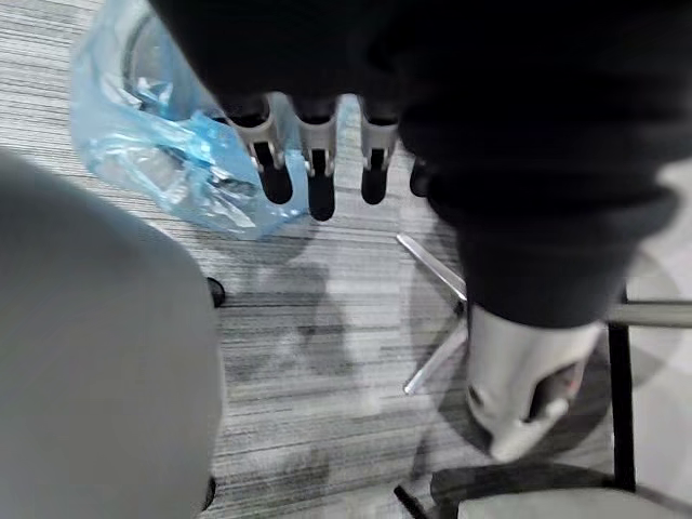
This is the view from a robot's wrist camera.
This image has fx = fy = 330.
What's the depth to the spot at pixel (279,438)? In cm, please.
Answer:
56.5 centimetres
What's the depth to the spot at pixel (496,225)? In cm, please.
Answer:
5.1 centimetres
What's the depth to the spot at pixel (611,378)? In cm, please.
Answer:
82.5 centimetres
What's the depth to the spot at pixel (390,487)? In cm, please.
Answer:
63.5 centimetres
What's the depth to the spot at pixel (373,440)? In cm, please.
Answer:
62.9 centimetres
